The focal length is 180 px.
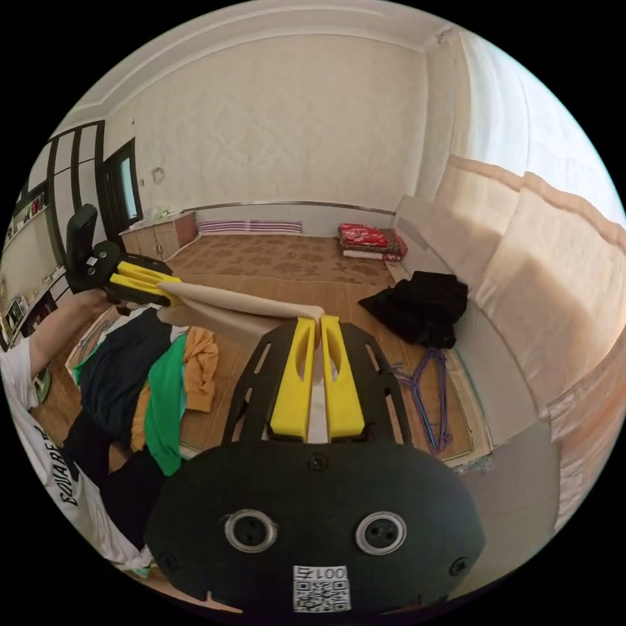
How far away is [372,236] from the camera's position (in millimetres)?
1313

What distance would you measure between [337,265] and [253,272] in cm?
58.4

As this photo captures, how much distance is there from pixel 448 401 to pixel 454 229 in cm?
82.8

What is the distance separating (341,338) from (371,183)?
1.877 meters

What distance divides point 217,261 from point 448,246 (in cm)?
155.2

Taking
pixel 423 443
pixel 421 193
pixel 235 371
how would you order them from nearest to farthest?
1. pixel 423 443
2. pixel 235 371
3. pixel 421 193

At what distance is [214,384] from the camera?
21.70 inches

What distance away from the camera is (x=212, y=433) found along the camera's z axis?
43.2cm

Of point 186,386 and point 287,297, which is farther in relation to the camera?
point 287,297

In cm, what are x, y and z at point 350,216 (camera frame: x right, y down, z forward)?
(35.1, -99.7, 159.7)

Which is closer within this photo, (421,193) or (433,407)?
(433,407)

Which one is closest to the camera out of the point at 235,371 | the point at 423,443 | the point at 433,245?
the point at 423,443

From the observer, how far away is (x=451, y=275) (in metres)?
0.676

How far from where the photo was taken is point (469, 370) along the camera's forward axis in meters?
0.582

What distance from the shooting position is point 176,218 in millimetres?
1416

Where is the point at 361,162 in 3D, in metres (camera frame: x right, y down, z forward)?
(0.428, -1.416, 1.263)

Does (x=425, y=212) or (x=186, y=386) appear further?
(x=425, y=212)

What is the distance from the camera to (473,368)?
1.839 feet

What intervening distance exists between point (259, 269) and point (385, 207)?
52.45 inches

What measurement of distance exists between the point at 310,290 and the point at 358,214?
3.658ft

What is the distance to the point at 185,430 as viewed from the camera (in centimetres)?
41.7

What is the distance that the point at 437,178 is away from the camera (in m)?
0.937

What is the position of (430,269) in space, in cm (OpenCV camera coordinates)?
(69.0, -29.7, 94.0)
